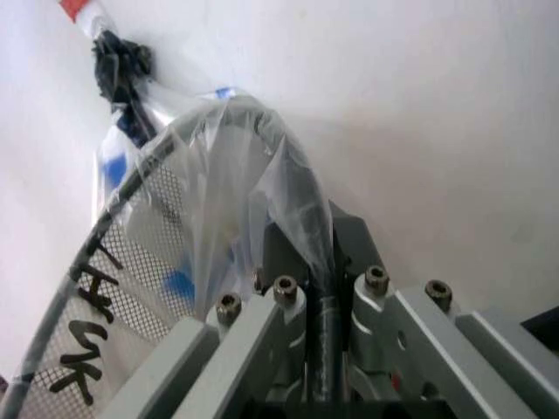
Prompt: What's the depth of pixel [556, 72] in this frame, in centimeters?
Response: Around 30.2 cm

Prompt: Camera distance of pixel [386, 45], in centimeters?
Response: Around 32.7 cm

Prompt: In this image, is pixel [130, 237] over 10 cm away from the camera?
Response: Yep

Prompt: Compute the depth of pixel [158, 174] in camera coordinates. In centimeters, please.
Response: Around 19.0 cm

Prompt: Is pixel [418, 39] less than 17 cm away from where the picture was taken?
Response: Nope

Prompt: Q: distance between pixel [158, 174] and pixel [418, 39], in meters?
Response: Around 0.302 m

